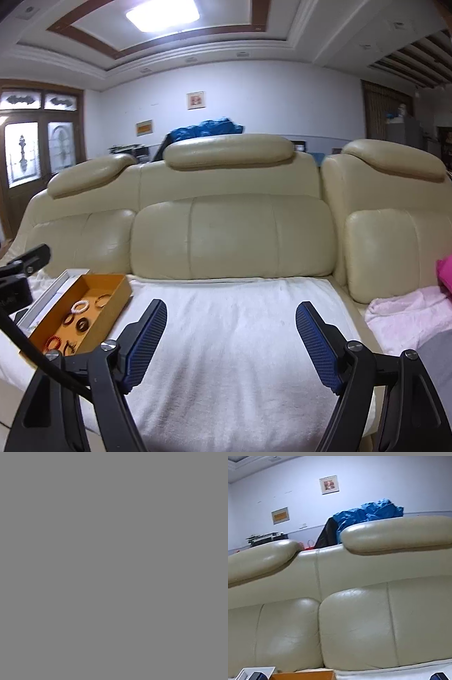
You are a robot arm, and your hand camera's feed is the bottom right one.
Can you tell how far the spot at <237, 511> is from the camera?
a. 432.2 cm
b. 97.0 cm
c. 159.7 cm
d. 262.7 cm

a

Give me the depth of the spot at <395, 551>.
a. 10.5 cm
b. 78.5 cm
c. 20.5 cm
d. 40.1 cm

b

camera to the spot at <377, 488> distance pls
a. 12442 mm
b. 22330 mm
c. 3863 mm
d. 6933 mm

c

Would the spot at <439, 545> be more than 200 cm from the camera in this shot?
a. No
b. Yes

a

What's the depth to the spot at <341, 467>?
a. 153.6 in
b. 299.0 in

a

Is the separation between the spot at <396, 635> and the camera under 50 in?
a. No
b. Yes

b

